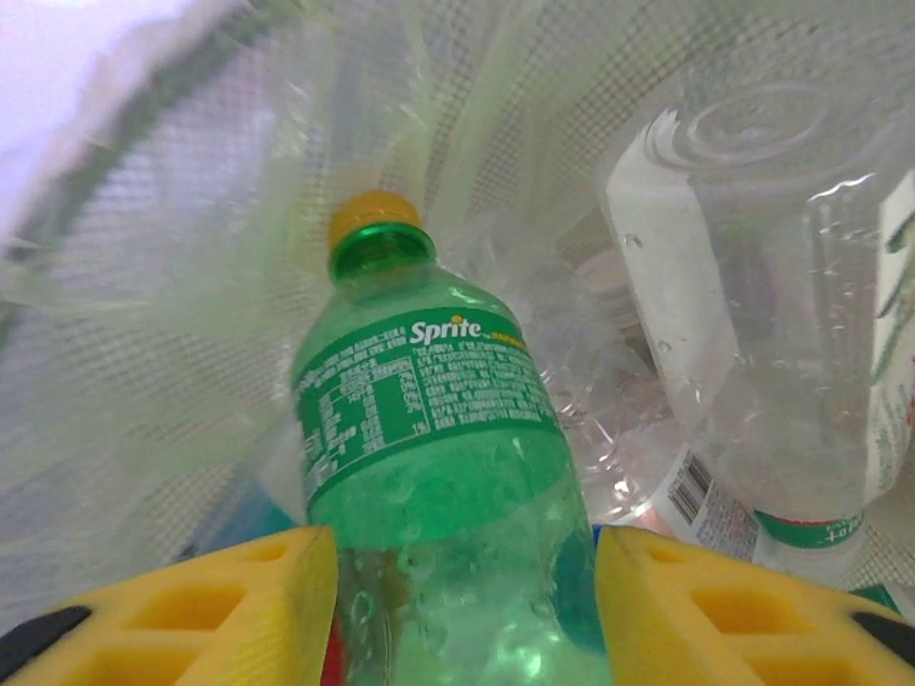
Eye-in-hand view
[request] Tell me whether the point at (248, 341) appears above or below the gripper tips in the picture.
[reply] above
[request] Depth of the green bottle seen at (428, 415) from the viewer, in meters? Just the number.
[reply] 0.108
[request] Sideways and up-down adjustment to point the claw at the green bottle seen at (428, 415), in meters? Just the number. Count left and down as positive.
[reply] (0.007, -0.007)
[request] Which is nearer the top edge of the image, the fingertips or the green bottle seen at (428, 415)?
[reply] the green bottle seen at (428, 415)
